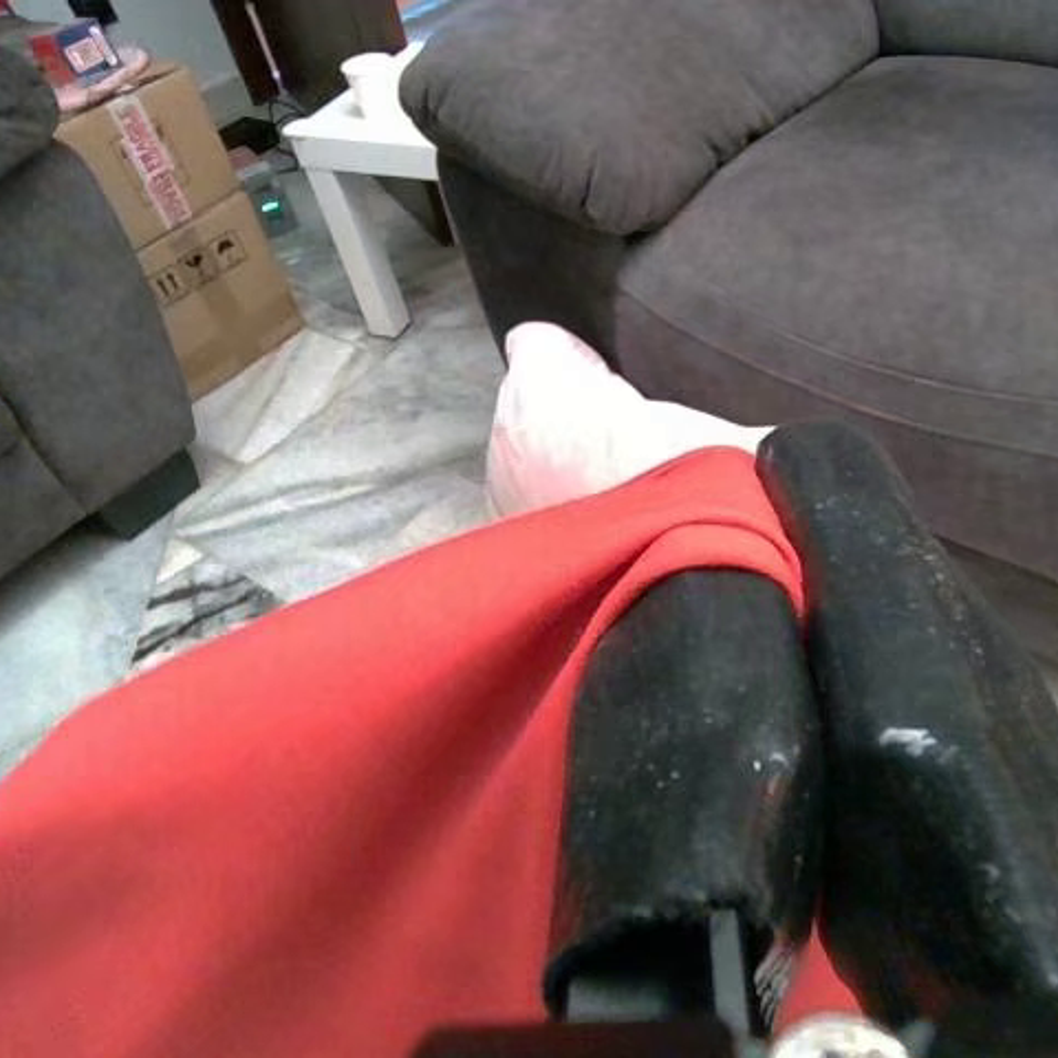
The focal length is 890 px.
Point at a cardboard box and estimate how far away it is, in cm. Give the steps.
Position in the image: (219, 285)
Opposite edges: (185, 226), (252, 363)
Size in the image = sqrt((252 - 185)^2 + (363 - 226)^2) = 153 px
Real size ≈ 21.6 cm
Distance = focal length * real size / size in the image = 890 * 21.6 / 153 = 125.6 cm
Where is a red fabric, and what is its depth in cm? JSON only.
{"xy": [283, 847], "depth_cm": 9.1}
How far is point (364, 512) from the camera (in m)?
1.148
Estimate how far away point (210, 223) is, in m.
1.249
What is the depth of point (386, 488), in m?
1.174
